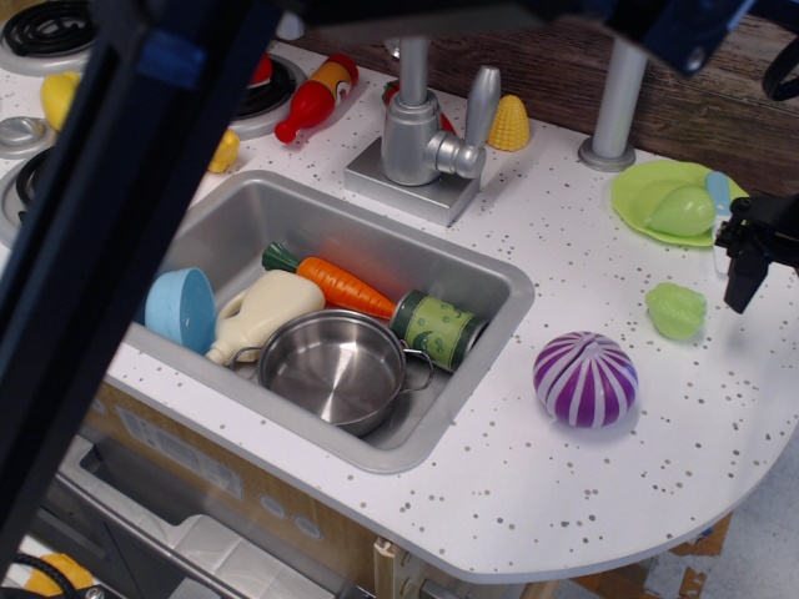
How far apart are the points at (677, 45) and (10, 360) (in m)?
0.122
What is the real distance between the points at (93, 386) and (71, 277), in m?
0.027
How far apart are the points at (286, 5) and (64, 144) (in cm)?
4.3
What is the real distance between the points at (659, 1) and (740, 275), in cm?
32.9
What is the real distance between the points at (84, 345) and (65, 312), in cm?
0.9
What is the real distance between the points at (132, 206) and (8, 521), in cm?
7.7
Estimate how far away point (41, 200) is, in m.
0.129
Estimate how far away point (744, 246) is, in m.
0.392
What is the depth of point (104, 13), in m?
0.120
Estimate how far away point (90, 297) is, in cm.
13.4
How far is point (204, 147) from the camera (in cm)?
12.8
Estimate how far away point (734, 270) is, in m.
0.401
